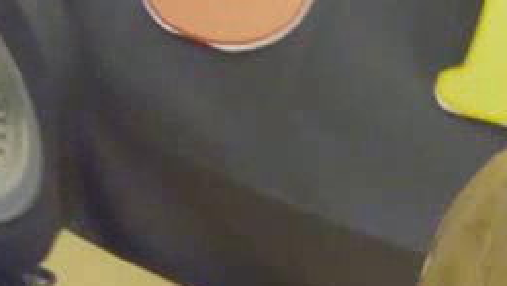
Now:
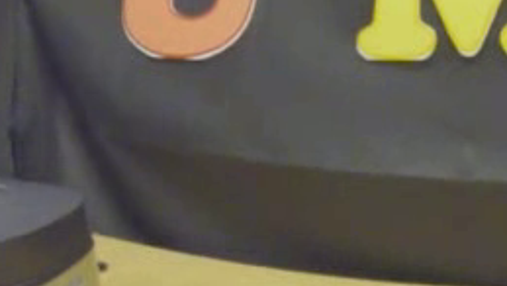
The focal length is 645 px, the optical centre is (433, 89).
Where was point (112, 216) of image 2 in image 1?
[79, 210]
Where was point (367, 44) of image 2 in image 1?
[448, 88]
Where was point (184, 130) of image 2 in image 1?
[183, 131]
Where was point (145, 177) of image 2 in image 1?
[131, 176]
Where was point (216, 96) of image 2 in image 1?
[236, 101]
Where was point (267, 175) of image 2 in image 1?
[273, 214]
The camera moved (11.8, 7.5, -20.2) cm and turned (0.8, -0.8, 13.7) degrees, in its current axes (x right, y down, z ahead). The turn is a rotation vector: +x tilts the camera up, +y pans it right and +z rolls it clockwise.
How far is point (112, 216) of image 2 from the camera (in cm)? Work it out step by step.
Match in image 1: (79, 210)
Lens distortion: too large to triangulate
Depth by eye ≈ 110.0 cm
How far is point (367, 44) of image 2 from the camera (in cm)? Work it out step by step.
Match in image 1: (448, 88)
Lens distortion: too large to triangulate
Depth by eye ≈ 91.7 cm
